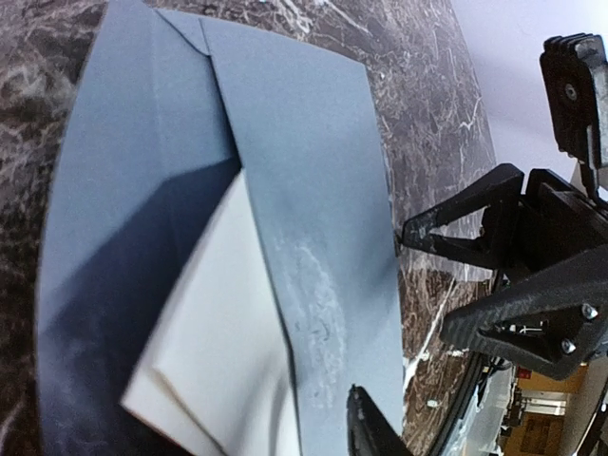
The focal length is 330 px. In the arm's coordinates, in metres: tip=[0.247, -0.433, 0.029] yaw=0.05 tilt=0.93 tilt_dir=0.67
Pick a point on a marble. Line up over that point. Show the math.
Marble: at (410, 47)
Spot straight below the gripper: (283, 394)
Error right in the picture ≈ 0.137 m
Error up in the picture ≈ 0.197 m
Picture right, in the arm's axes = (cos(yaw), sin(yaw)) = (cos(0.05), sin(0.05)) = (0.999, 0.050)
Picture up, in the arm's axes = (-sin(yaw), cos(yaw)) = (-0.050, 0.999)
Move = error right * picture right + error up * picture up = 0.137 * (0.999, 0.050) + 0.197 * (-0.050, 0.999) = (0.127, 0.204) m
Goal = tip + move = (0.247, -0.433) + (0.127, 0.204) = (0.374, -0.229) m
Distance to move = sqrt(0.127^2 + 0.204^2) = 0.240 m
Lined up to begin with (within 0.02 m)? 0.240 >= 0.02, so no
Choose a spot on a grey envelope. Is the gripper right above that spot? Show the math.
Grey envelope: at (148, 163)
Spot straight below the gripper: (283, 394)
Error right in the picture ≈ -0.043 m
Error up in the picture ≈ 0.070 m
Picture right, in the arm's axes = (cos(yaw), sin(yaw)) = (cos(0.05), sin(0.05)) = (0.999, 0.050)
Picture up, in the arm's axes = (-sin(yaw), cos(yaw)) = (-0.050, 0.999)
Move = error right * picture right + error up * picture up = -0.043 * (0.999, 0.050) + 0.070 * (-0.050, 0.999) = (-0.046, 0.068) m
Goal = tip + move = (0.247, -0.433) + (-0.046, 0.068) = (0.201, -0.365) m
Distance to move = sqrt((-0.046)^2 + 0.068^2) = 0.082 m
Lined up (within 0.02 m)? 0.082 >= 0.02, so no
